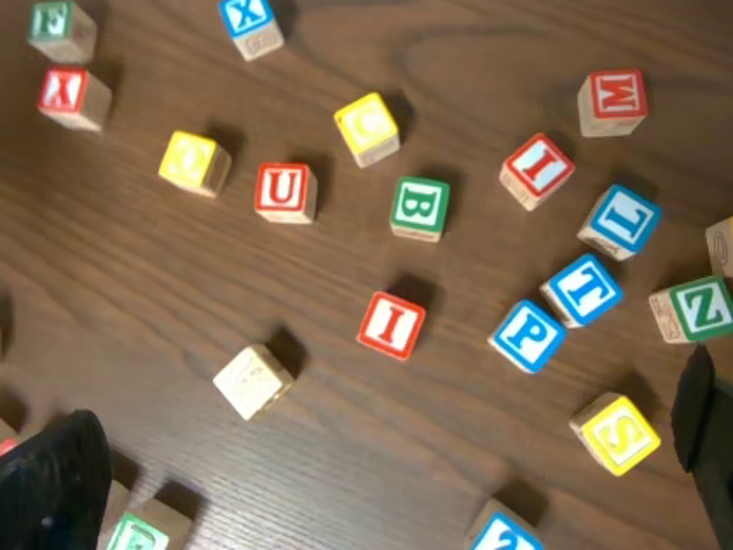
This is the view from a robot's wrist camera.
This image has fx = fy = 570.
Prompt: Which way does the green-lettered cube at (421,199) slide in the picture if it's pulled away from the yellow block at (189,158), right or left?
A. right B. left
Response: A

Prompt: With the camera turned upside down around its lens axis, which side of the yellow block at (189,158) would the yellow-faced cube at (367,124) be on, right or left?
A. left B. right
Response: A

